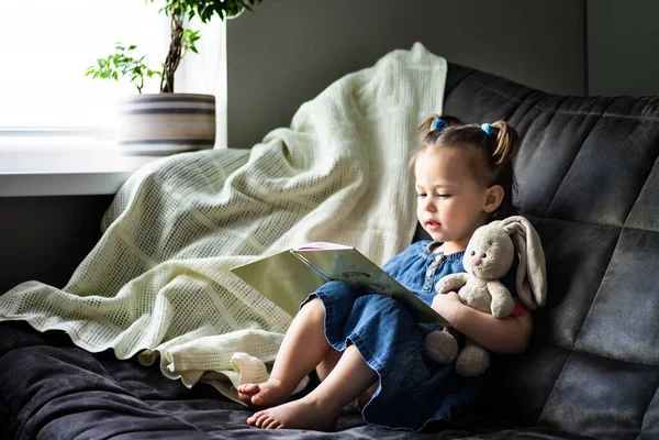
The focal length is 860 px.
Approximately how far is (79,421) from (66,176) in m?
0.85

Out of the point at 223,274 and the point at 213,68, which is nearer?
the point at 223,274

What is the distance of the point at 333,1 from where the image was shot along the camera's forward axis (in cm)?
222

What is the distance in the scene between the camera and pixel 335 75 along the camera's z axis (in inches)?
88.2

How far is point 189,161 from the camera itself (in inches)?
74.9

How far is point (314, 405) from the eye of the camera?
1268 mm

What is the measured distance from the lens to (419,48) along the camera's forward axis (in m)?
2.05

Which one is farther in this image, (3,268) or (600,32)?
(600,32)

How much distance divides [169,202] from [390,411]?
0.79 metres

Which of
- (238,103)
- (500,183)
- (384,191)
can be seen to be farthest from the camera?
(238,103)

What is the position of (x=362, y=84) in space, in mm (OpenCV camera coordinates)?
(79, -321, 2031)

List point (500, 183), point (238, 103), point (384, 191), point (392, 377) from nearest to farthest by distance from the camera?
point (392, 377) < point (500, 183) < point (384, 191) < point (238, 103)

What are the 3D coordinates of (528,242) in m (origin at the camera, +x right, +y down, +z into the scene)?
(0.31, 0.04, 1.35)

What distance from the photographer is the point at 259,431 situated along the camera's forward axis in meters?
1.23

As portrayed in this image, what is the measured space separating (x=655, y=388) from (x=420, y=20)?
4.59ft

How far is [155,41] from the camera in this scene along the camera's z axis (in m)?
2.33

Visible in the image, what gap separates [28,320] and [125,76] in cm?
85

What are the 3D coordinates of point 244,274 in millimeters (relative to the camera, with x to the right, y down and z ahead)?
(-144, 92, 1448)

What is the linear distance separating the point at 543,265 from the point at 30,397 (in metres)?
0.83

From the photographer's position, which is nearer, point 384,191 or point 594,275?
point 594,275

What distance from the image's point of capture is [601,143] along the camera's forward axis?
148 cm

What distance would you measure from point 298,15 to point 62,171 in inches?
28.1

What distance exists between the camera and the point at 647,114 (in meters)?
1.46
